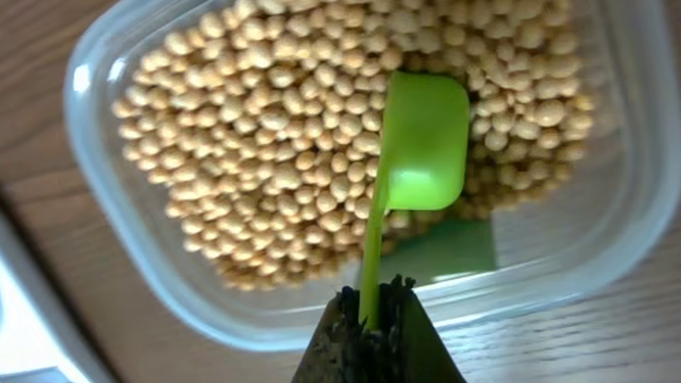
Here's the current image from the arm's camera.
> Determine the distance from the spot at 606,36 to the spot at 43,319. (in centimeters)
30.9cm
> Report the depth value at the spot at 526,179. (in centimeters)
13.7cm
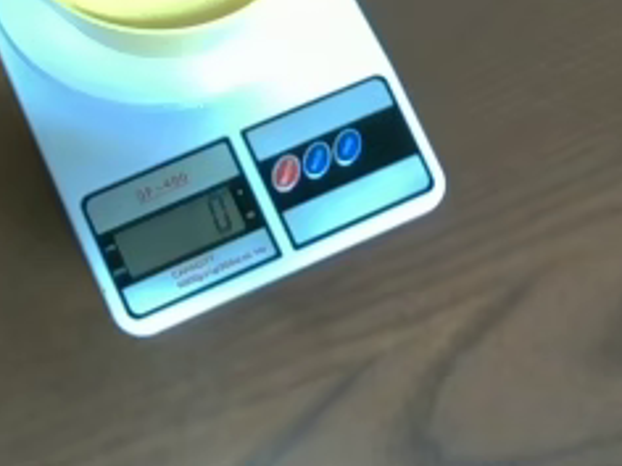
> Determine the distance from the spot at 27,61 to the spot at 375,409. (in centimeters)
20.4cm
> Report the depth value at the spot at 465,17. (in centimeters)
41.4cm
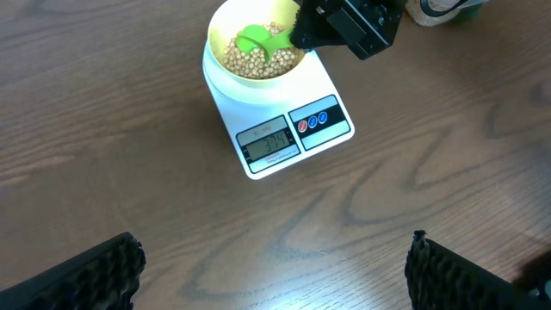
> Determine the distance from the spot at 350,159 to the spot at 442,271. (in centimeters)
29.7cm
> Report the depth value at the spot at 350,159. (in centimeters)
36.8cm
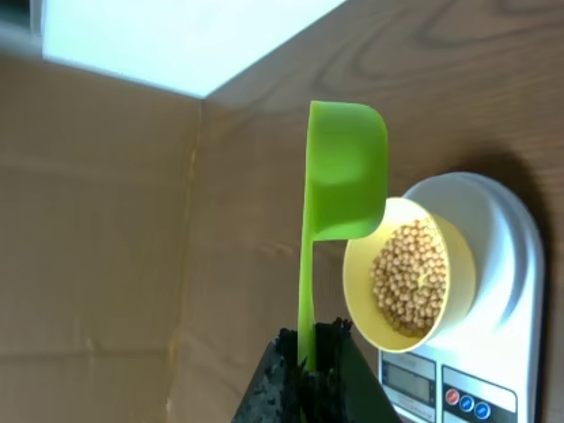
> Determine the distance from the spot at 133,93 to the spot at 72,347. (in centimeters)
56.8cm
> Report the depth value at the spot at 133,93. (in centimeters)
100.2cm
